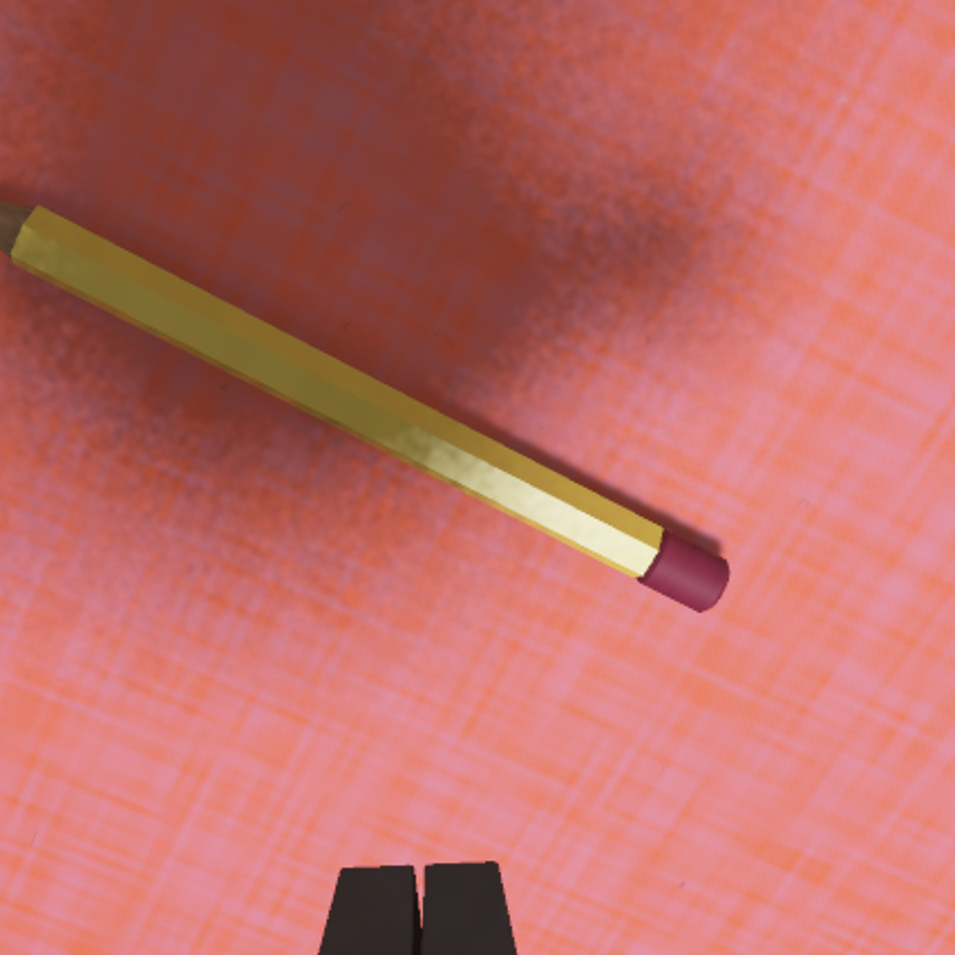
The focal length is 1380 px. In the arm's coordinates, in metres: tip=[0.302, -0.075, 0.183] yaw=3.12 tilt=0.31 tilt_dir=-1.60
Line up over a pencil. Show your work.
Pencil: pixel (347, 399)
Where the gripper would land: (451, 484)
Offset right in the image: about -0.015 m
Offset up in the image: about 0.020 m
Image right, in the arm's axes = (cos(yaw), sin(yaw)) = (cos(3.12), sin(3.12)) = (-1.000, 0.022)
Image up, in the arm's axes = (-sin(yaw), cos(yaw)) = (-0.022, -1.000)
Move = offset right * image right + offset up * image up = -0.015 * (-1.000, 0.022) + 0.020 * (-0.022, -1.000) = (0.015, -0.020) m
Target = tip + move = (0.302, -0.075) + (0.015, -0.020) = (0.317, -0.095) m
Distance to move = sqrt(0.015^2 + (-0.020)^2) = 0.025 m
Lined up before moving (within 0.02 m)? 0.025 >= 0.02, so no
